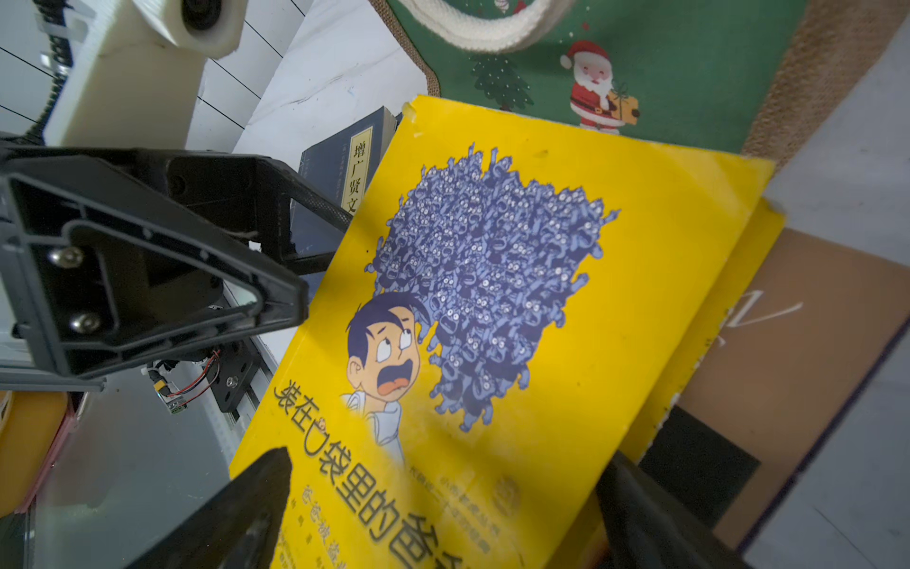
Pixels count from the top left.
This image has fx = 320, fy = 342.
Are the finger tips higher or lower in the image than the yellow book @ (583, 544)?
higher
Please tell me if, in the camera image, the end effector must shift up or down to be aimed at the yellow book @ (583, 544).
down
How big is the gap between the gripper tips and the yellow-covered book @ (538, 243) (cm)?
roughly 7.3 cm
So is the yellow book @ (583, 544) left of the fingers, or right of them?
right
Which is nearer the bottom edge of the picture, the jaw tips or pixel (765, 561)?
pixel (765, 561)
